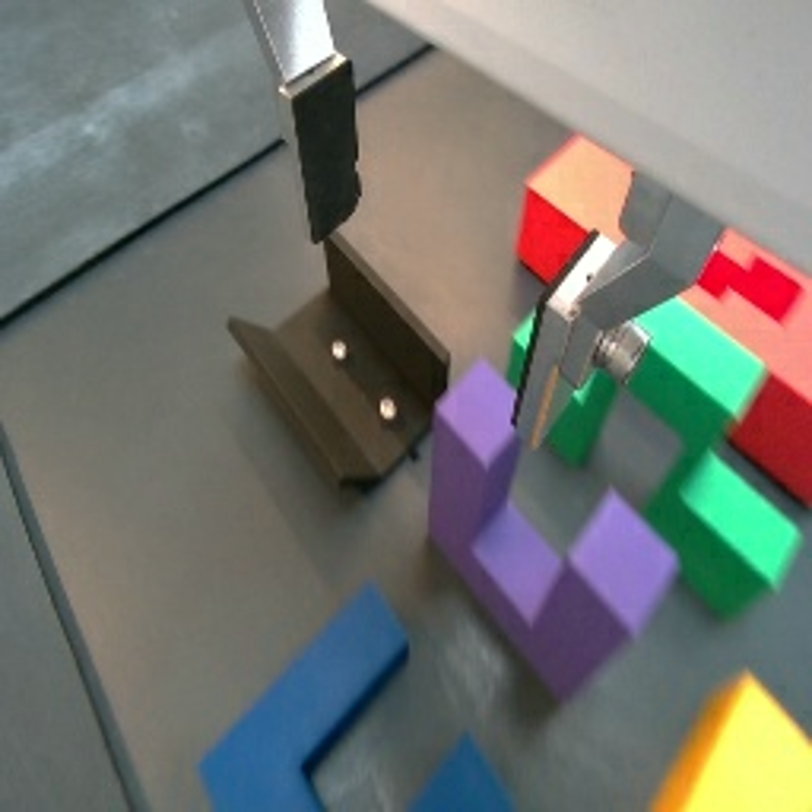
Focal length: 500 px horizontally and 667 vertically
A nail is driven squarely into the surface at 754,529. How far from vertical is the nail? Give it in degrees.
2
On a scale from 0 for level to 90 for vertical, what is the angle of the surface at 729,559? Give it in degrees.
88
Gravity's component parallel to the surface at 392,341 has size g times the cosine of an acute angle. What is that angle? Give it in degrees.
2
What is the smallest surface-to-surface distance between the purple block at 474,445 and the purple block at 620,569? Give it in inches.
1.5
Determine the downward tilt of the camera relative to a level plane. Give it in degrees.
56
